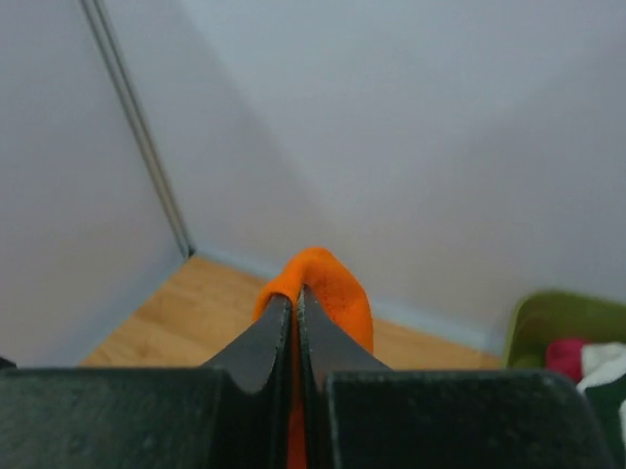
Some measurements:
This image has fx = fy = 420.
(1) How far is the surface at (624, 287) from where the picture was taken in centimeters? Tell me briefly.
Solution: About 59.5 cm from the camera.
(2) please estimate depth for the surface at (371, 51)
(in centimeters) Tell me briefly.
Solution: About 56.7 cm.
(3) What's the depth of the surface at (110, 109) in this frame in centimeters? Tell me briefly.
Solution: 84.7 cm or so.
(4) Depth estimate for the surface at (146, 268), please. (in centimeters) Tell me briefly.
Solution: 102.2 cm or so.
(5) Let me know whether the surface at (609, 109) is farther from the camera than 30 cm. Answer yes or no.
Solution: yes
